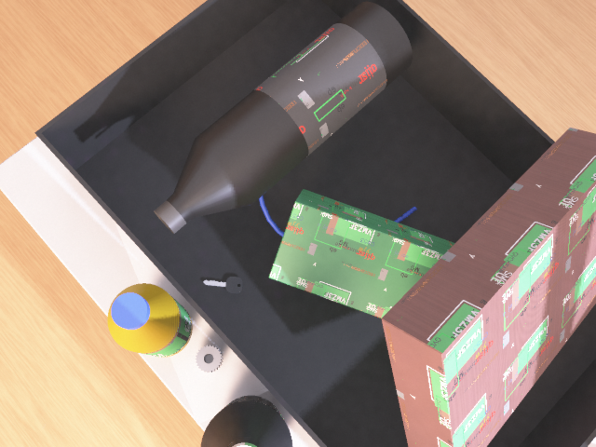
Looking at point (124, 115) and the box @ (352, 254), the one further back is point (124, 115).
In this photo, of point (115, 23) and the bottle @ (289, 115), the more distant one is point (115, 23).
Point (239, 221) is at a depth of 73.4 cm.
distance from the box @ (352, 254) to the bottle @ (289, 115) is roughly 14.8 cm
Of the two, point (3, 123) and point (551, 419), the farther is point (3, 123).
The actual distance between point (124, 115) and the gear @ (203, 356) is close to 29.8 cm.
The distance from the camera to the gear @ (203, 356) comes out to 67.4 cm.
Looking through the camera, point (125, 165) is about 74.3 cm away.
